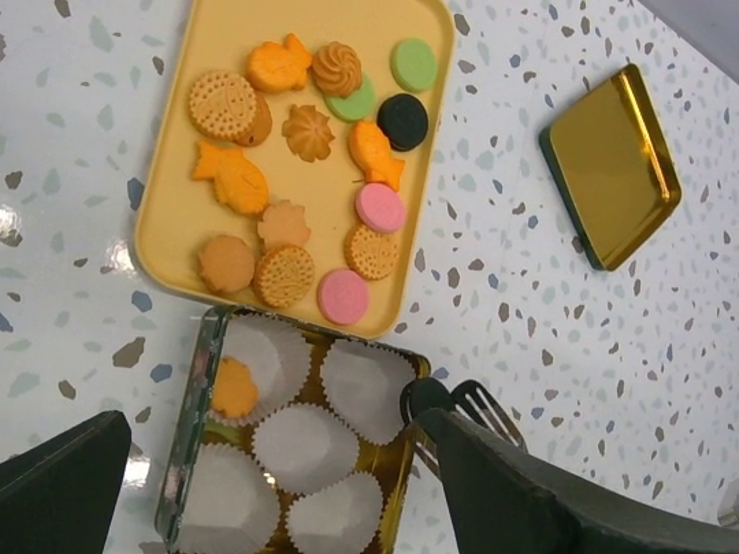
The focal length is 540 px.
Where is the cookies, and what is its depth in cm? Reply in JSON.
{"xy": [307, 132], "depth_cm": 40.4}
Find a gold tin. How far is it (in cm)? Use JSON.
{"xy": [181, 452], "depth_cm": 34.8}
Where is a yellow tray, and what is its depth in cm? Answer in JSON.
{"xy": [171, 234], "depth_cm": 37.0}
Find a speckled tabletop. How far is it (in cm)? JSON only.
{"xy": [0, 204], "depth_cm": 32.6}
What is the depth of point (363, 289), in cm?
43.4
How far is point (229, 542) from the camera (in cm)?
37.5
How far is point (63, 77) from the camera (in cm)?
34.0
